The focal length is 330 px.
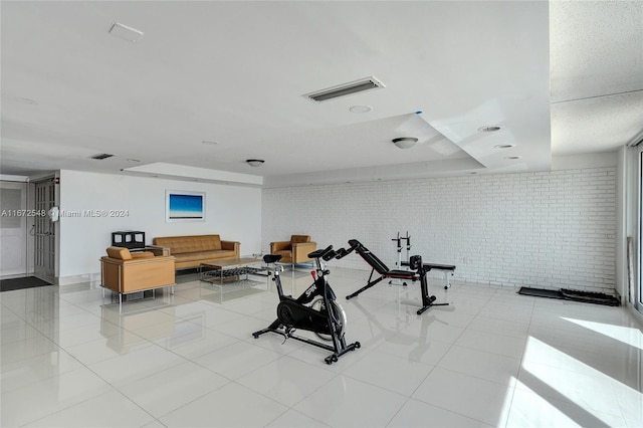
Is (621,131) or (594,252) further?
(594,252)

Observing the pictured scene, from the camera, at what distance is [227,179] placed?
899 cm

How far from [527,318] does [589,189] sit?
3.17 m

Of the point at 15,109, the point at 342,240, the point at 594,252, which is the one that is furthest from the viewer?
the point at 342,240

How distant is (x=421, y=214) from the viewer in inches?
318

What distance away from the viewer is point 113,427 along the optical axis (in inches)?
87.8

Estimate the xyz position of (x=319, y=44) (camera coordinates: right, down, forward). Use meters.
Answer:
(-0.01, -0.96, 1.87)

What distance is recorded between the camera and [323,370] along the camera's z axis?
310 centimetres

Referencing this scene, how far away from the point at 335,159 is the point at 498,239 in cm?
389

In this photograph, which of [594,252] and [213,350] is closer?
[213,350]

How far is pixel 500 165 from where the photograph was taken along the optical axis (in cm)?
593

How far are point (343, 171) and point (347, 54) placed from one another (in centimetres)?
636

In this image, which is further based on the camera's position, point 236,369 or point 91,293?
point 91,293

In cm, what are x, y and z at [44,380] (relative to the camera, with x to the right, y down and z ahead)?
(-240, 144, 287)

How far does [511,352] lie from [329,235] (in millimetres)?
6492

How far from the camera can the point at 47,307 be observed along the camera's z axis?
516 centimetres

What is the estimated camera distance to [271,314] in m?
4.80

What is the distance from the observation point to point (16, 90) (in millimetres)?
2576

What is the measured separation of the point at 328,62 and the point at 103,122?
2.72m

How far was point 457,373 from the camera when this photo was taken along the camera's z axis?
3.04 m

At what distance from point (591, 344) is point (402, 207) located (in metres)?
4.99

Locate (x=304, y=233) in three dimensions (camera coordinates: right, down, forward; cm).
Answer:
(-51, 60, 1020)

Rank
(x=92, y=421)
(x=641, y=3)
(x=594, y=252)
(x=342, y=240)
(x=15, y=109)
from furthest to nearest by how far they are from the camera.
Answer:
(x=342, y=240)
(x=594, y=252)
(x=15, y=109)
(x=92, y=421)
(x=641, y=3)
